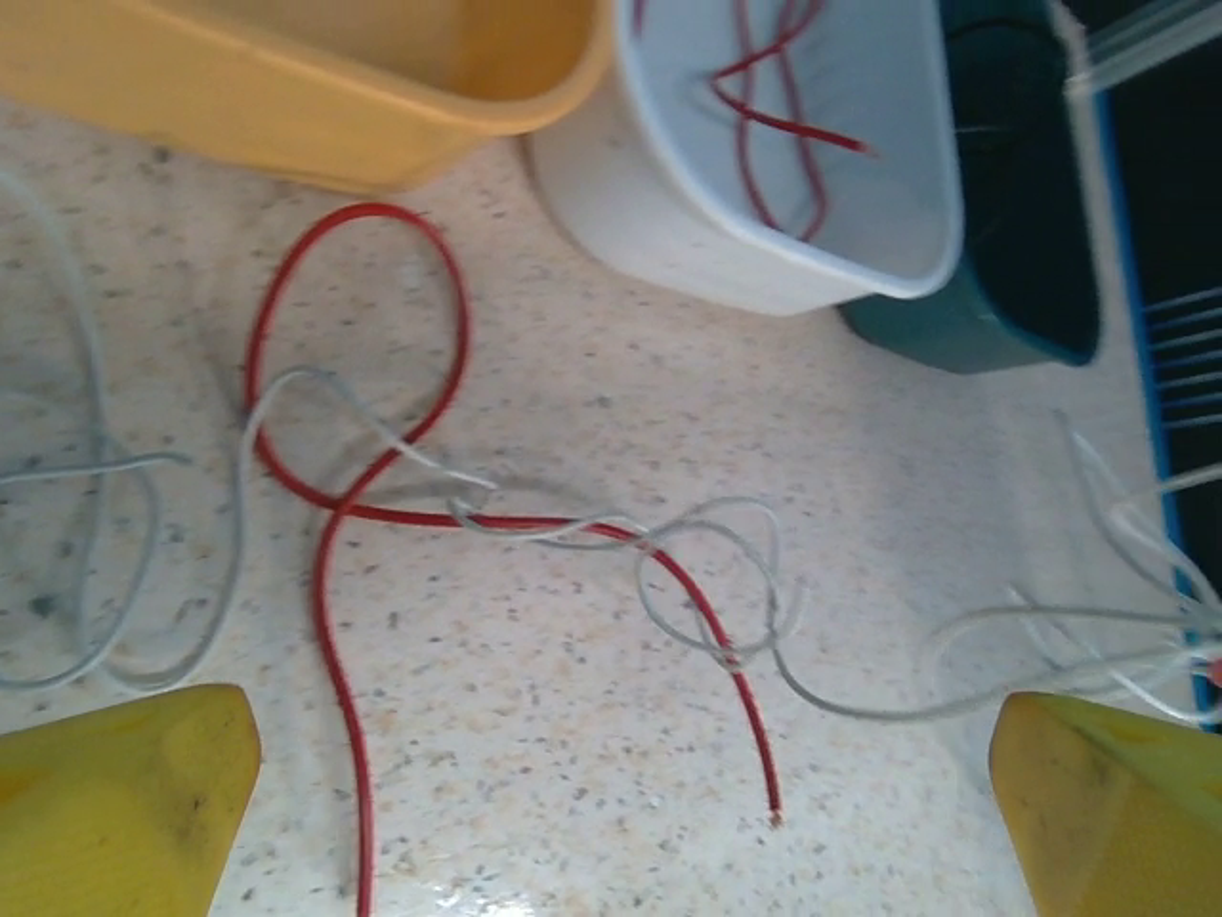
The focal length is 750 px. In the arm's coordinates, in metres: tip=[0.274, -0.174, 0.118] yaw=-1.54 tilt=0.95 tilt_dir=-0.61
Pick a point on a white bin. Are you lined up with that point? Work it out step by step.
White bin: at (638, 172)
Where the gripper would land if lowered straight down: (329, 683)
Gap right in the picture ≈ 0.052 m
Gap up in the picture ≈ 0.131 m
Picture right, in the arm's axes = (cos(yaw), sin(yaw)) = (cos(-1.54), sin(-1.54)) = (0.031, -1.000)
Picture up, in the arm's axes = (-sin(yaw), cos(yaw)) = (1.000, 0.031)
Move = gap right × picture right + gap up × picture up = 0.052 × (0.031, -1.000) + 0.131 × (1.000, 0.031) = (0.133, -0.048) m
New position = tip + move = (0.274, -0.174) + (0.133, -0.048) = (0.407, -0.222) m
Length of the move = √(0.133² + (-0.048)²) = 0.141 m
Lined up (within 0.02 m)? 0.141 ≥ 0.02, so no
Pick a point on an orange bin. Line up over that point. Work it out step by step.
Orange bin: at (358, 96)
Where the gripper would land if lowered straight down: (329, 683)
Gap right in the picture ≈ -0.027 m, after correcting for the viewing angle (in raw pixels, the point is right of the landing spot)
Gap up in the picture ≈ 0.109 m
Picture right, in the arm's axes = (cos(yaw), sin(yaw)) = (cos(-1.54), sin(-1.54)) = (0.031, -1.000)
Picture up, in the arm's axes = (-sin(yaw), cos(yaw)) = (1.000, 0.031)
Move = gap right × picture right + gap up × picture up = -0.027 × (0.031, -1.000) + 0.109 × (1.000, 0.031) = (0.108, 0.030) m
New position = tip + move = (0.274, -0.174) + (0.108, 0.030) = (0.382, -0.144) m
Length of the move = √(0.108² + 0.030²) = 0.112 m
Lined up to begin with (within 0.02 m)? 0.112 ≥ 0.02, so no
